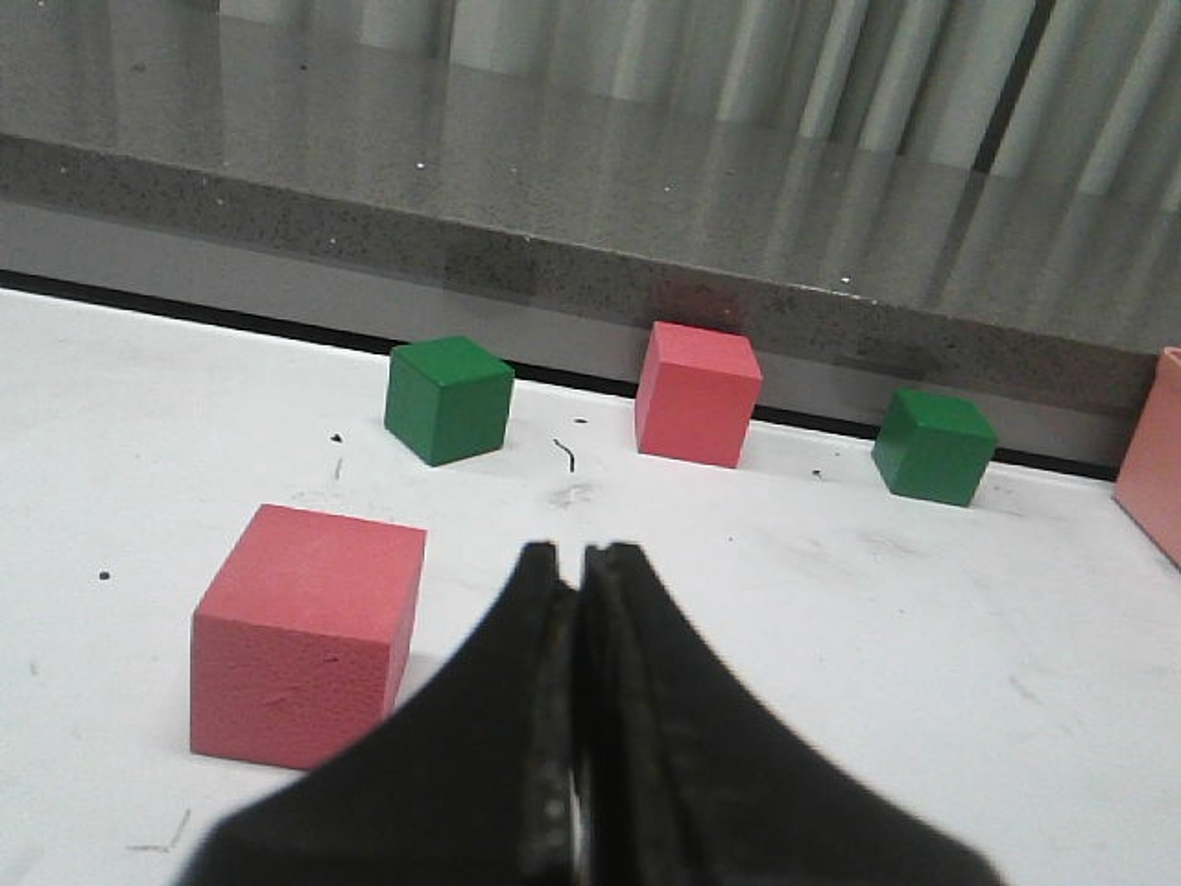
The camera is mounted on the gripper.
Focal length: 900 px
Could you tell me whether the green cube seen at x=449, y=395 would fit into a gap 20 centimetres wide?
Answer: yes
